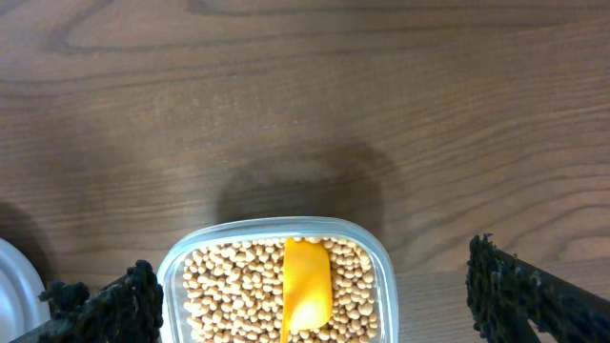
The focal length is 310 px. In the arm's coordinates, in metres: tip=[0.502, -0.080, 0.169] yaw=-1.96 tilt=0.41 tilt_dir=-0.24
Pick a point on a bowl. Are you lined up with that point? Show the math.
Bowl: pixel (293, 227)
Going straight down, the gripper lands at: (313, 218)
Gap right in the picture ≈ -0.014 m
Gap up in the picture ≈ -0.006 m
Picture right, in the arm's axes = (cos(yaw), sin(yaw)) = (cos(-1.96), sin(-1.96)) = (-0.379, -0.925)
Picture up, in the arm's axes = (-sin(yaw), cos(yaw)) = (0.925, -0.379)
Move = gap right × picture right + gap up × picture up = -0.014 × (-0.379, -0.925) + (-0.006) × (0.925, -0.379) = (0.000, 0.015) m
Target = tip + move = (0.502, -0.080) + (0.000, 0.015) = (0.502, -0.065) m
Distance to move = √(0.000² + 0.015²) = 0.015 m
Lined up (within 0.02 m)? 0.015 < 0.02, so yes
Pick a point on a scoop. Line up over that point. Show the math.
Scoop: pixel (308, 287)
Going straight down, the gripper lands at: (313, 218)
Gap right in the picture ≈ -0.003 m
Gap up in the picture ≈ -0.046 m
Picture right, in the arm's axes = (cos(yaw), sin(yaw)) = (cos(-1.96), sin(-1.96)) = (-0.379, -0.925)
Picture up, in the arm's axes = (-sin(yaw), cos(yaw)) = (0.925, -0.379)
Move = gap right × picture right + gap up × picture up = -0.003 × (-0.379, -0.925) + (-0.046) × (0.925, -0.379) = (-0.041, 0.020) m
Target = tip + move = (0.502, -0.080) + (-0.041, 0.020) = (0.461, -0.060) m
Distance to move = √((-0.041)² + 0.020²) = 0.046 m
Lined up already (within 0.02 m)? 0.046 ≥ 0.02, so no
